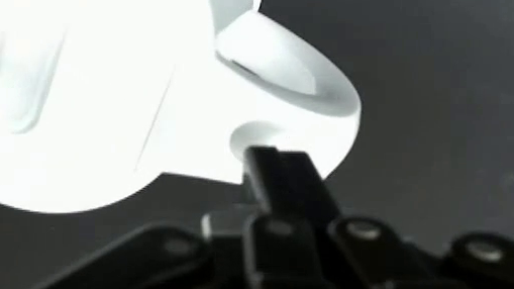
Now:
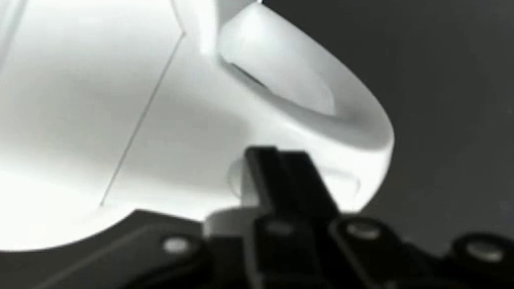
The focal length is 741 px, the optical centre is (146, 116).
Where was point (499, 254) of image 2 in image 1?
on the gripper
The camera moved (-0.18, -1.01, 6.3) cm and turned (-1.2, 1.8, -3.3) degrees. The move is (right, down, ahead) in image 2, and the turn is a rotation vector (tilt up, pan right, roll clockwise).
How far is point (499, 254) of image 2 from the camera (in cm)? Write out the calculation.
Same point in image 1: it moves with the camera, so can't triangulate
Estimated depth ≈ 11.9 cm
